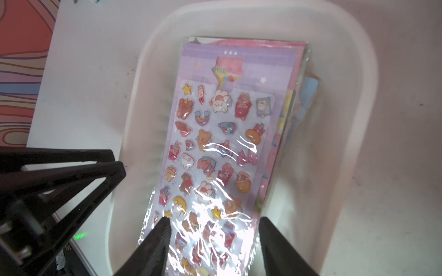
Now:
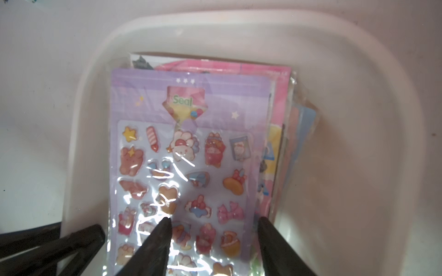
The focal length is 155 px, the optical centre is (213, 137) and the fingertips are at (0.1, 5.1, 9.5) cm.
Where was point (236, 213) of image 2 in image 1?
[251, 159]
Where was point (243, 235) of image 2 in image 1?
[254, 177]
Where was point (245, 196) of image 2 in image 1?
[261, 146]
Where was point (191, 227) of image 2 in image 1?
[216, 163]
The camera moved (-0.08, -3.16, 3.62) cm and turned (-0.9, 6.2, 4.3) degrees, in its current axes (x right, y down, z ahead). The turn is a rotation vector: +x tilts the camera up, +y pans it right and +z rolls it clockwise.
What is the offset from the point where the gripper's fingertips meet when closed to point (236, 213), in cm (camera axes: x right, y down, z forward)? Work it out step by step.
Same point in image 1: (251, 159)
Lens distortion: small
Corrected for the turn = (251, 159) rotated by (0.9, -6.2, -4.3) degrees = (235, 154)
Disparity in y = 154 - 213 = -59 px
Pixels from centre = 154 - 137 = 17 px
Depth = (focal length * move down - pixels from centre * move ahead) / disparity = (155 * (-3.16) - 17 * 3.62) / (-59) = (-489.8 - 61.54) / (-59) = -551.34 / (-59) = 9.3 cm
Right of the camera ~ 1.4 cm
Down from the camera ~ 4.3 cm
Offset = (right, down, depth) - fingertips = (1.4, 4.3, 9.3) - (0.1, 5.1, 9.5) = (1.3, -0.8, -0.2) cm
Between the fingers? yes
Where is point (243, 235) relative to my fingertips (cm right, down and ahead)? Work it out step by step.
Same point in image 1: (254, 177)
Lens distortion: small
Corrected for the turn = (254, 177) rotated by (0.9, -6.2, -4.3) degrees = (239, 171)
Disparity in y = 171 - 235 = -64 px
Pixels from centre = 171 - 137 = 34 px
Depth = (focal length * move down - pixels from centre * move ahead) / disparity = (155 * (-3.16) - 34 * 3.62) / (-64) = (-489.8 - 123.08) / (-64) = -612.88 / (-64) = 9.6 cm
Right of the camera ~ 1.9 cm
Down from the camera ~ 5.6 cm
Offset = (right, down, depth) - fingertips = (1.9, 5.6, 9.6) - (0.1, 5.1, 9.5) = (1.8, 0.5, 0.1) cm
Between the fingers? yes
